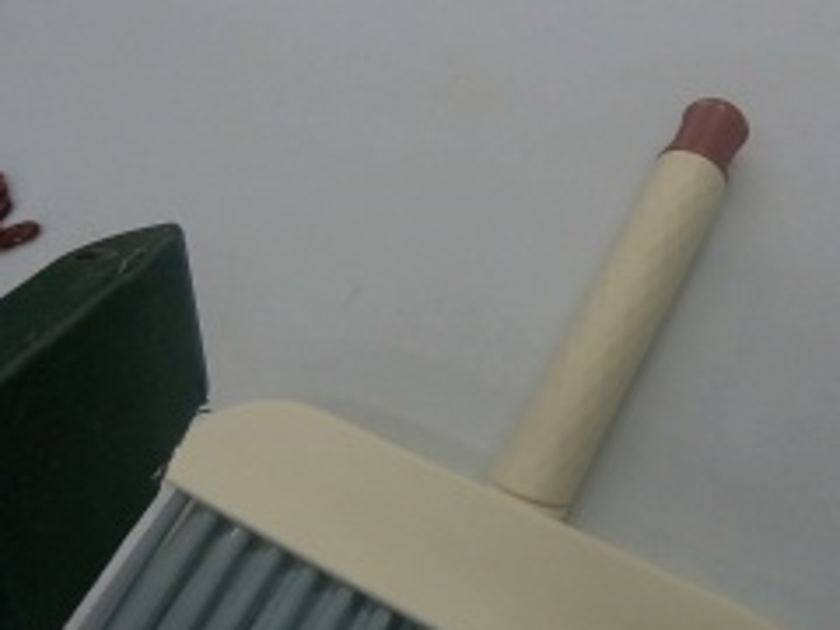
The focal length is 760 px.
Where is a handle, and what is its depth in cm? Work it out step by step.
Position in the image: (551, 449)
Opposite edges: (593, 286), (662, 320)
Apparent span = sqrt((662 - 593)^2 + (320 - 286)^2) = 77 px
Real span: about 2.1 cm
Depth = focal length * real span / apparent span = 760 * 2.1 / 77 = 20.7 cm
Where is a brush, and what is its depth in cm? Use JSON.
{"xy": [323, 558], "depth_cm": 17.8}
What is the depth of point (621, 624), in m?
0.167
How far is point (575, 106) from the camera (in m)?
0.275
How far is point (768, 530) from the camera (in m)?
0.178
